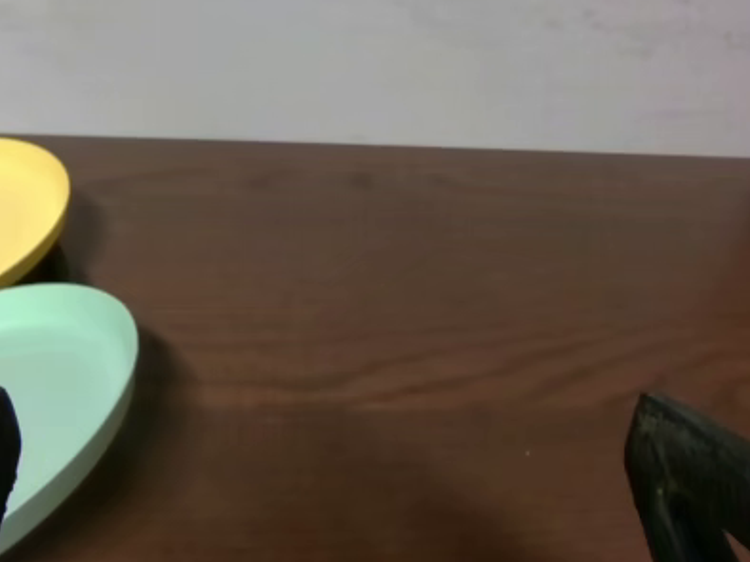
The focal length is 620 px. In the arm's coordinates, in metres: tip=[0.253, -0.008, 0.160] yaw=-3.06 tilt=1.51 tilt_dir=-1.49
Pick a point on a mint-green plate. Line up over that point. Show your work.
Mint-green plate: at (35, 338)
Going straight down, the gripper lands: below the picture
Offset right in the picture ≈ -0.145 m
Offset up in the picture ≈ 0.187 m
Picture right, in the arm's axes = (cos(yaw), sin(yaw)) = (cos(-3.06), sin(-3.06)) = (-0.997, -0.082)
Picture up, in the arm's axes = (-sin(yaw), cos(yaw)) = (0.082, -0.997)
Move = offset right × picture right + offset up × picture up = -0.145 × (-0.997, -0.082) + 0.187 × (0.082, -0.997) = (0.160, -0.175) m
Goal = tip + move = (0.253, -0.008) + (0.160, -0.175) = (0.413, -0.183) m
Distance to move = √(0.160² + (-0.175)²) = 0.237 m
Lined up to begin with (within 0.02 m)? 0.237 ≥ 0.02, so no
